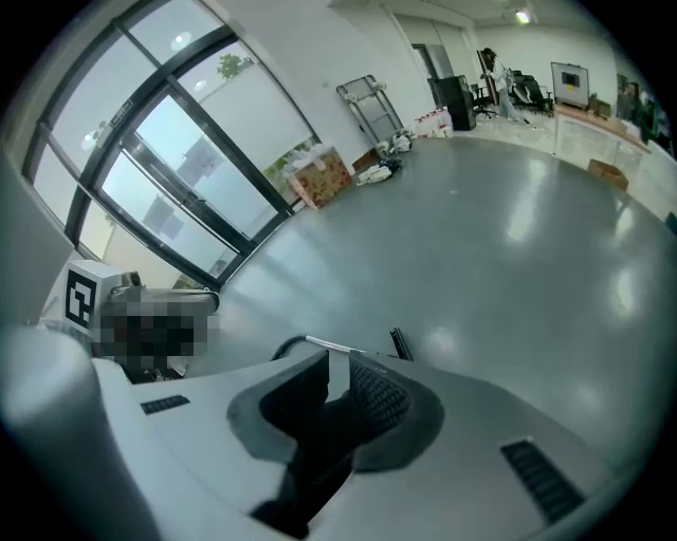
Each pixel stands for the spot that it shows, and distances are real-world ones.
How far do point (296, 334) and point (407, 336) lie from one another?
64.2cm

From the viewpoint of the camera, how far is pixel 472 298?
0.572 meters

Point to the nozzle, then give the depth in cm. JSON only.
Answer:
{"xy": [400, 344], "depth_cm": 59.7}

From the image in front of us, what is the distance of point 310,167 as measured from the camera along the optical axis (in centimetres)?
151.3

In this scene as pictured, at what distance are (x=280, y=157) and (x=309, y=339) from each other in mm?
2078

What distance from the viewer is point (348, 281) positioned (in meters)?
0.977

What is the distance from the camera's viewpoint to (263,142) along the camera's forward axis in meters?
1.480

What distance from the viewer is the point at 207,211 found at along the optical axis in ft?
5.004

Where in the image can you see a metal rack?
[367,105]

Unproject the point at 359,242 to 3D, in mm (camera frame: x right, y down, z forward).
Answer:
(154, -232, 1133)

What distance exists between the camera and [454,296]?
621 millimetres

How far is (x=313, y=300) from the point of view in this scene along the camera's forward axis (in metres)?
1.032

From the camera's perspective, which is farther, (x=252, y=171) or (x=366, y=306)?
(x=252, y=171)

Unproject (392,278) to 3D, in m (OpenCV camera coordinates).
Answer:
(0.297, 0.020, 0.835)

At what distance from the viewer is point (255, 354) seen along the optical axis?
1.017 m

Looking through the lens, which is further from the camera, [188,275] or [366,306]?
[188,275]

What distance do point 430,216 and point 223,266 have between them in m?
2.435

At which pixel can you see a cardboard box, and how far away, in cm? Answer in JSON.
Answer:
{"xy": [323, 175], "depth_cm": 163.1}

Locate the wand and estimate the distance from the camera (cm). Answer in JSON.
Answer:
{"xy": [325, 344], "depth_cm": 80.3}

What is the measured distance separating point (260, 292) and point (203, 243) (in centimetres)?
116.6

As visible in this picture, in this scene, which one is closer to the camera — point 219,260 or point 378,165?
point 378,165
